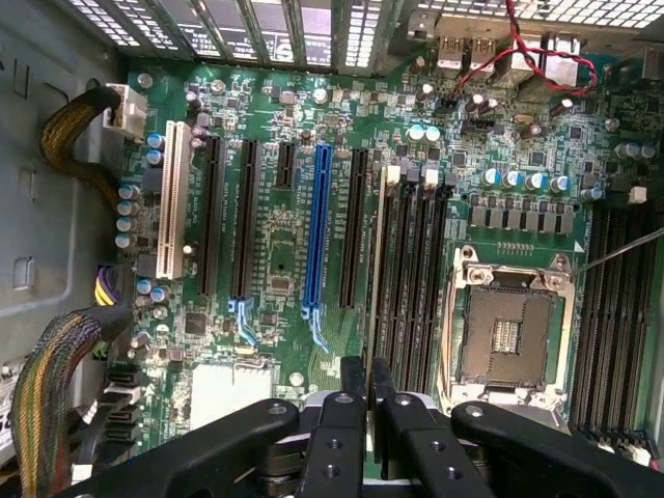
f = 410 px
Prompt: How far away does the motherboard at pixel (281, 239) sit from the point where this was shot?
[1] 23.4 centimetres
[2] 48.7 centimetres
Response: [1]

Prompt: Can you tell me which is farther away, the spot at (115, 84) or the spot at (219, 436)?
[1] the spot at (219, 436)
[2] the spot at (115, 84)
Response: [2]

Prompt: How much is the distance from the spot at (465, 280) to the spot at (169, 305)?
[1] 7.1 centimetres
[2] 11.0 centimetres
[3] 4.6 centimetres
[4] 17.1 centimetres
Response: [4]

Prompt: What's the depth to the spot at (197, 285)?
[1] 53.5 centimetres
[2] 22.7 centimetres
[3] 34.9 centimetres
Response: [2]

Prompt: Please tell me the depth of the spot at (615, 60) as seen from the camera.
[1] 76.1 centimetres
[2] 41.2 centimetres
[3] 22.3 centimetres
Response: [3]

